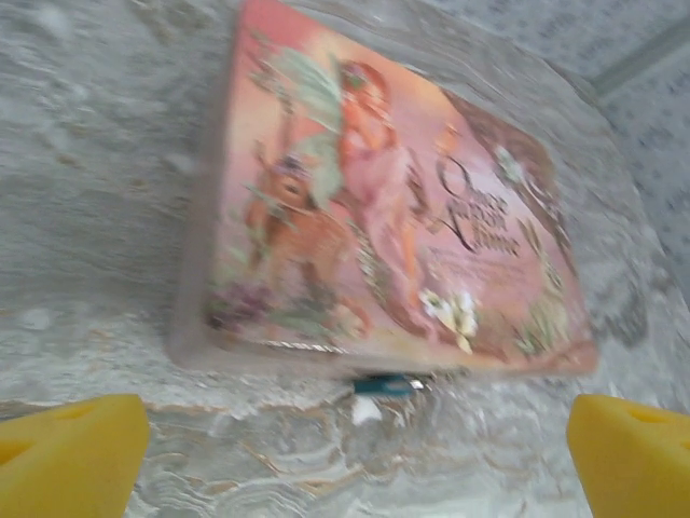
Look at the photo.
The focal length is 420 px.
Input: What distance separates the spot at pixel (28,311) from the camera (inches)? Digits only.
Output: 7.3
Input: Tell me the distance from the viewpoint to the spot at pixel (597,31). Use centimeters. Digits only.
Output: 63.4
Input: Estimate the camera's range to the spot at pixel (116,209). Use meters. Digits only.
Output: 0.221
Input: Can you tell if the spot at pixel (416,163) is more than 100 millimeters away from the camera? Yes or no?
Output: yes
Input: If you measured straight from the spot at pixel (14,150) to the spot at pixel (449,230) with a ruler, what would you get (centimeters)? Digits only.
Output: 22.2
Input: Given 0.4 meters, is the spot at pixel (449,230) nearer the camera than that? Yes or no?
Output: yes
